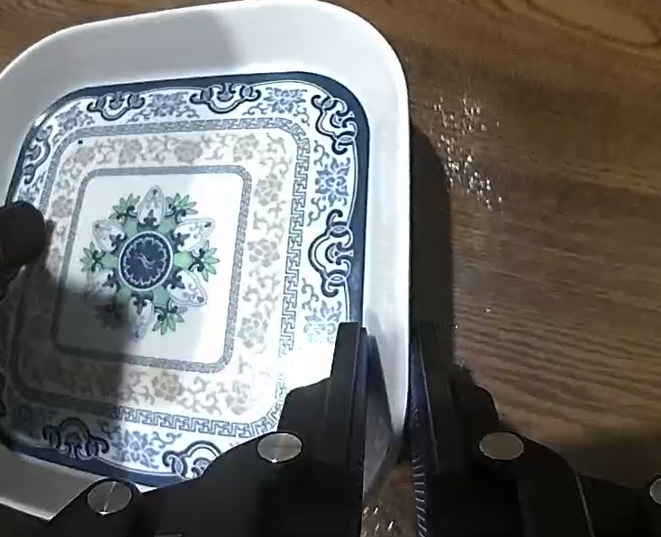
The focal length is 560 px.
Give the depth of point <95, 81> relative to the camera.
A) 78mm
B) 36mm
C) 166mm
C
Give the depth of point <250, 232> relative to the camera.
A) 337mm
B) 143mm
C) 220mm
B
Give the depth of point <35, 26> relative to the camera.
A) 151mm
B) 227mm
B
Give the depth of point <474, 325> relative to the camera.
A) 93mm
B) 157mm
B
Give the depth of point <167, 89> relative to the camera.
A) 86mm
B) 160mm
B
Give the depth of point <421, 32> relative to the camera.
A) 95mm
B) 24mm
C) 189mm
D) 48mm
C
